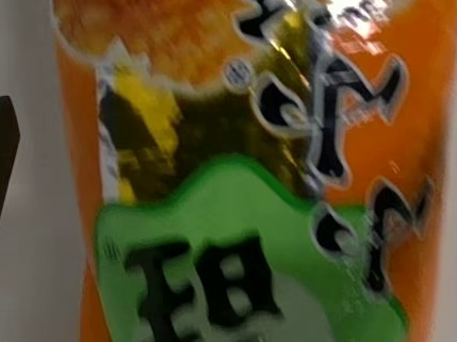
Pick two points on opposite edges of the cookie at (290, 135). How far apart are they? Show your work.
Actual span ~ 7.5 cm
Opposite edges: (68, 135), (446, 135)
Span in pixels = 446 - 68 = 378 px
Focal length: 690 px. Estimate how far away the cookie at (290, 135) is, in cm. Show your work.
Depth = focal length * actual span / span in pixels = 690 * 7.5 / 378 = 13.7 cm
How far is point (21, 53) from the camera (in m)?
0.170
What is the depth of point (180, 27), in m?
0.122
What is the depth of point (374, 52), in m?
0.124
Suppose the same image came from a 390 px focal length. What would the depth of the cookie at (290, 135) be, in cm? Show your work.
Depth = focal length * actual span / span in pixels = 390 * 7.5 / 378 = 7.7 cm
